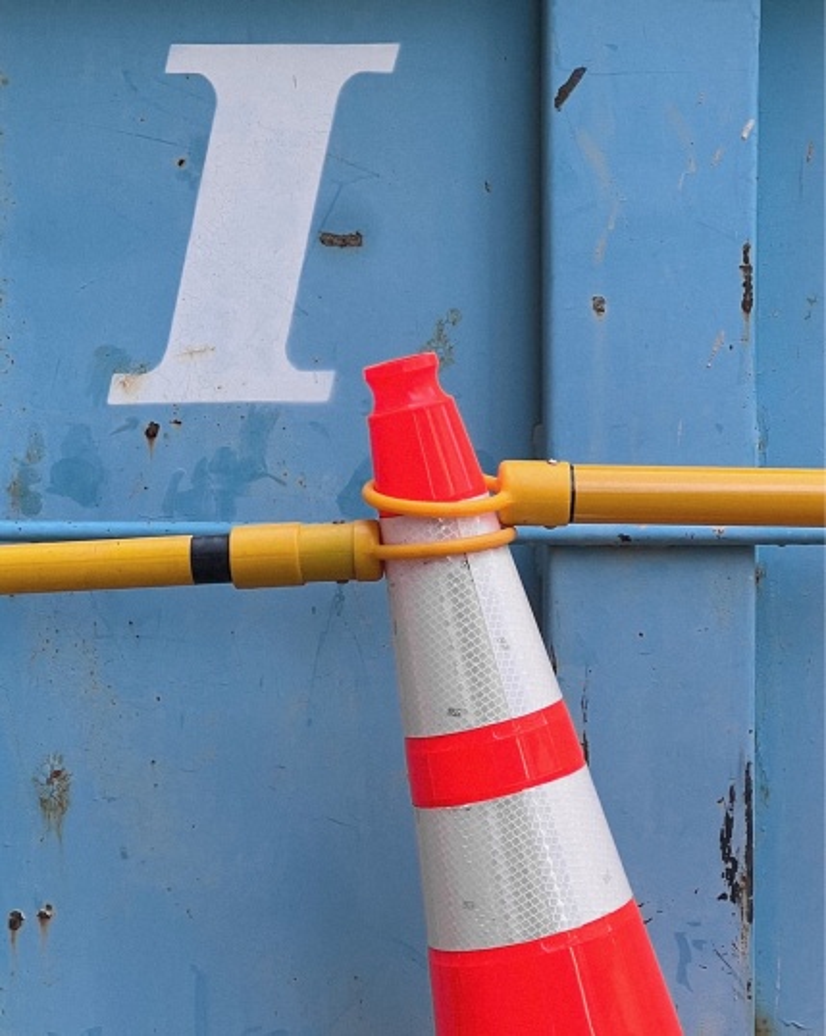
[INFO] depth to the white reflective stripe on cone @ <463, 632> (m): 1.31
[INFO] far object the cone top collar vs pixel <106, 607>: pixel <106, 607>
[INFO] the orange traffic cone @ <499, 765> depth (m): 1.30
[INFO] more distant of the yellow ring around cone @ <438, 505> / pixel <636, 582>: pixel <636, 582>
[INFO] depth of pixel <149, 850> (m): 1.63
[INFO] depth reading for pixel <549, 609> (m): 1.59
